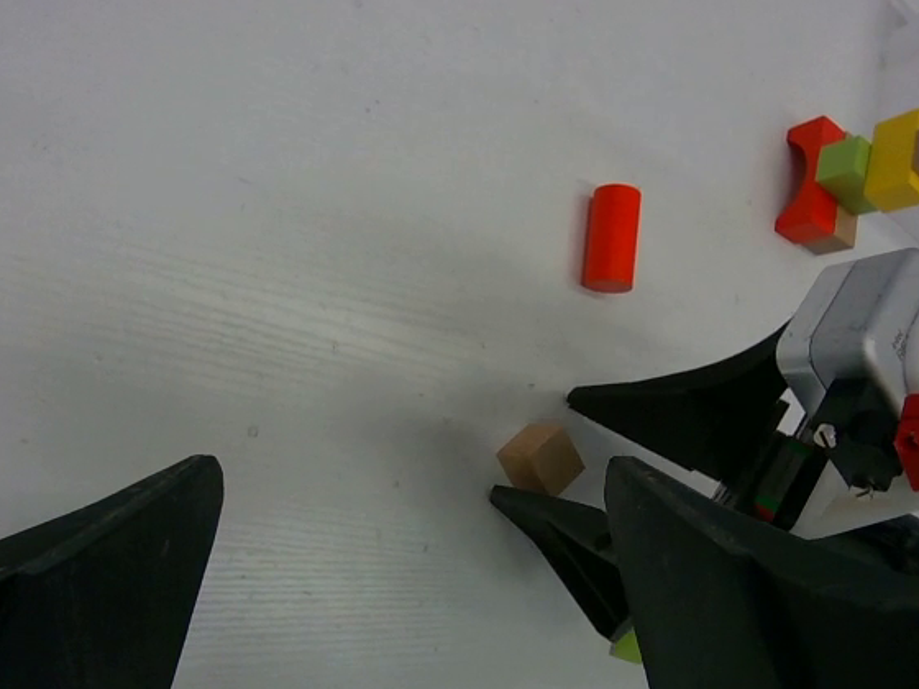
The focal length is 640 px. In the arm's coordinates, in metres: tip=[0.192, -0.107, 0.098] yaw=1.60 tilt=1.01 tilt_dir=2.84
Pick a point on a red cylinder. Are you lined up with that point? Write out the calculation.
Red cylinder: at (612, 238)
Spot straight below the gripper: (283, 480)
Error right in the image ~ 0.155 m
Error up in the image ~ 0.117 m
Image right, in the arm's axes = (cos(yaw), sin(yaw)) = (cos(1.60), sin(1.60)) = (-0.029, 1.000)
Image up, in the arm's axes = (-sin(yaw), cos(yaw)) = (-1.000, -0.029)
Move = error right * image right + error up * image up = 0.155 * (-0.029, 1.000) + 0.117 * (-1.000, -0.029) = (-0.121, 0.152) m
Goal = tip + move = (0.192, -0.107) + (-0.121, 0.152) = (0.071, 0.045) m
Distance to move = sqrt((-0.121)**2 + 0.152**2) = 0.194 m
Lined up (within 0.02 m)? 0.194 >= 0.02, so no
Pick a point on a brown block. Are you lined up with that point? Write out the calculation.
Brown block: at (539, 460)
Spot straight below the gripper: (283, 480)
Error right in the image ~ 0.107 m
Error up in the image ~ 0.008 m
Image right, in the arm's axes = (cos(yaw), sin(yaw)) = (cos(1.60), sin(1.60)) = (-0.029, 1.000)
Image up, in the arm's axes = (-sin(yaw), cos(yaw)) = (-1.000, -0.029)
Move = error right * image right + error up * image up = 0.107 * (-0.029, 1.000) + 0.008 * (-1.000, -0.029) = (-0.011, 0.107) m
Goal = tip + move = (0.192, -0.107) + (-0.011, 0.107) = (0.181, 0.000) m
Distance to move = sqrt((-0.011)**2 + 0.107**2) = 0.108 m
Lined up (within 0.02 m)? 0.108 >= 0.02, so no
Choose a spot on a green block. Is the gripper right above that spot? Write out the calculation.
Green block: at (845, 159)
Spot straight below the gripper: (283, 480)
Error right in the image ~ 0.336 m
Error up in the image ~ 0.192 m
Image right, in the arm's axes = (cos(yaw), sin(yaw)) = (cos(1.60), sin(1.60)) = (-0.029, 1.000)
Image up, in the arm's axes = (-sin(yaw), cos(yaw)) = (-1.000, -0.029)
Move = error right * image right + error up * image up = 0.336 * (-0.029, 1.000) + 0.192 * (-1.000, -0.029) = (-0.202, 0.330) m
Goal = tip + move = (0.192, -0.107) + (-0.202, 0.330) = (-0.010, 0.223) m
Distance to move = sqrt((-0.202)**2 + 0.330**2) = 0.387 m
Lined up (within 0.02 m)? 0.387 >= 0.02, so no
